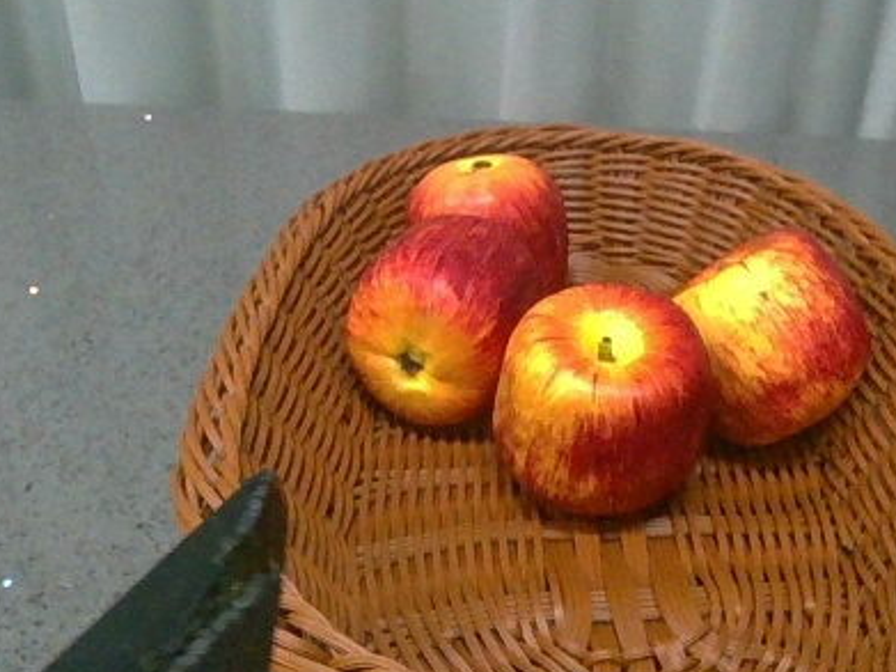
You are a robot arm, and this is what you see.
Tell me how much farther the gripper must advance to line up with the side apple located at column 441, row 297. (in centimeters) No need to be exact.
18
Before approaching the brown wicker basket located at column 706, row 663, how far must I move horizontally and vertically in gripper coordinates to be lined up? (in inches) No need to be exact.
2 right, 6 down
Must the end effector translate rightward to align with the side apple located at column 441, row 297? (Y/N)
N
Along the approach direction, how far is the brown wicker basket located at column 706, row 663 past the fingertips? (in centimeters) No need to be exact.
9
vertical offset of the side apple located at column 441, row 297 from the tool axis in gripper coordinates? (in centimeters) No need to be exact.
8 down
